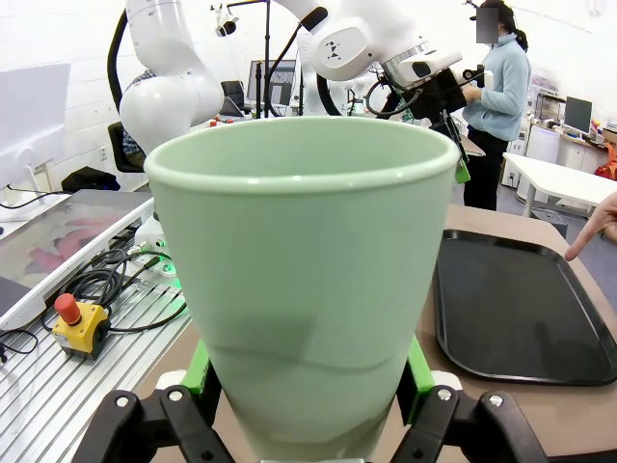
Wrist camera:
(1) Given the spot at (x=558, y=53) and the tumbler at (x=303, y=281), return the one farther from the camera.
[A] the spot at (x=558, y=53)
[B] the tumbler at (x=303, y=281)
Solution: [A] the spot at (x=558, y=53)
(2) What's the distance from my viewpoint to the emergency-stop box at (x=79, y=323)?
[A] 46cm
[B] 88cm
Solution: [A] 46cm
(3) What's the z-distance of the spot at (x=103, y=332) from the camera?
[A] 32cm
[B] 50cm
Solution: [B] 50cm
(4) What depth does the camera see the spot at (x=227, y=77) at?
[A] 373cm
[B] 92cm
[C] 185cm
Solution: [A] 373cm
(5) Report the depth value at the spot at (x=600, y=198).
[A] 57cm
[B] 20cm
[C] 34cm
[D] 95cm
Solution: [D] 95cm
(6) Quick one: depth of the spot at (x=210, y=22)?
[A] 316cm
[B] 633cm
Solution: [A] 316cm
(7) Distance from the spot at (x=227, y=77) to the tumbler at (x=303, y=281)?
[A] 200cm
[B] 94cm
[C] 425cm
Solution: [C] 425cm
